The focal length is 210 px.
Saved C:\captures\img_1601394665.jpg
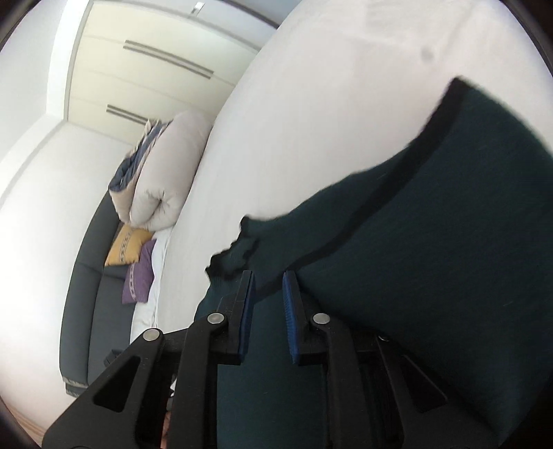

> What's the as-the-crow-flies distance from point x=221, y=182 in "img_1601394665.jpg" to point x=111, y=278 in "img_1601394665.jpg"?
Around 1690mm, point to point.
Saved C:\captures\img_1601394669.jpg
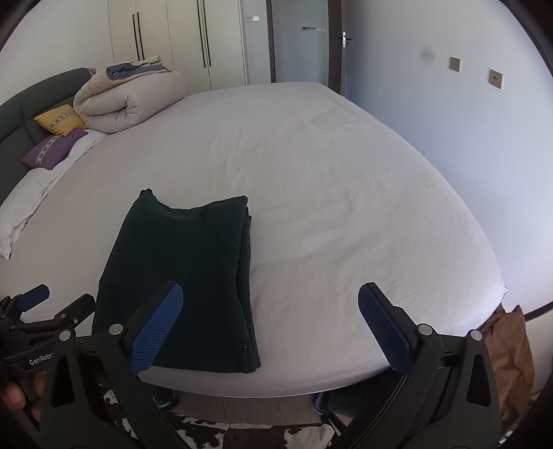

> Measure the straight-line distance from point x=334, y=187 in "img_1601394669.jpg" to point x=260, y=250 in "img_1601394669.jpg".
approx 224mm
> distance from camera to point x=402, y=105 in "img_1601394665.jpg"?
126mm from the camera.
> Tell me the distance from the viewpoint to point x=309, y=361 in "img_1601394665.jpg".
67mm from the camera.
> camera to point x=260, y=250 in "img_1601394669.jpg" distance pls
It's roughly 352mm from the lens.
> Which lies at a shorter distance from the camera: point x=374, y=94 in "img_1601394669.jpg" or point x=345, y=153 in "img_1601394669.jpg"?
Point x=345, y=153 in "img_1601394669.jpg" is nearer the lens.
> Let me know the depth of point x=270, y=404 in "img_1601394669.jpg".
646mm.
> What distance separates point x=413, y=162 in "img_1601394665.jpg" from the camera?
Roughly 90mm.
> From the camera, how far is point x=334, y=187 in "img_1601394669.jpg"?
Point x=334, y=187 in "img_1601394669.jpg" sits about 449mm away.
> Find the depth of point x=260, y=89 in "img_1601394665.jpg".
Depth: 516mm.
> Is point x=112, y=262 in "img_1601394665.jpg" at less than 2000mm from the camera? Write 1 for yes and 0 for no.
1
